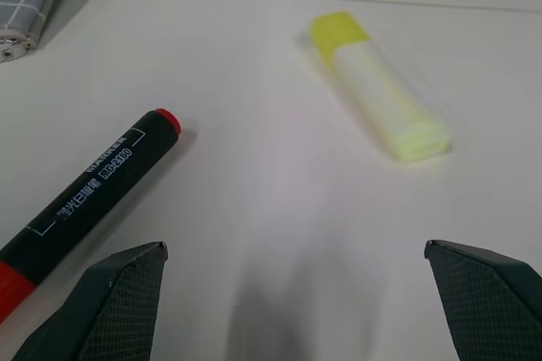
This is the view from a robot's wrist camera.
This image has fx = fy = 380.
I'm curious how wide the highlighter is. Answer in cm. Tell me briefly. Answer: Close to 2.7 cm.
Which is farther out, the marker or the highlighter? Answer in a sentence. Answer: My answer is the highlighter.
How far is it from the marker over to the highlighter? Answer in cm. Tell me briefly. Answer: Straight line: 15.9 cm.
